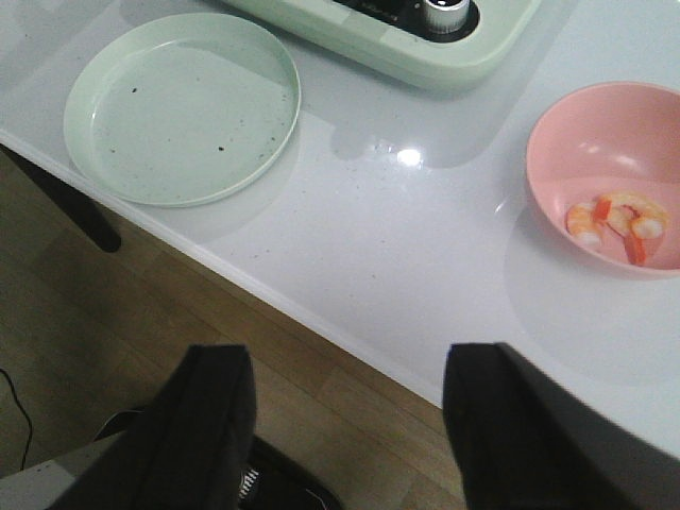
> When you look at this picture and think about how far things are from the camera, which would you say is nearer, the point at <182, 322> or the pink bowl at <551, 148>?
A. the pink bowl at <551, 148> B. the point at <182, 322>
A
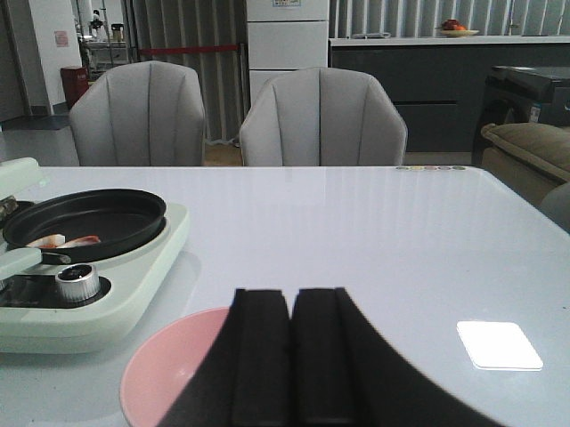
> When you look at this picture and think about how far things are from the camera, which would you say is nearer, the pink bowl at <175, 370> or the point at <333, 128>?
A. the point at <333, 128> B. the pink bowl at <175, 370>
B
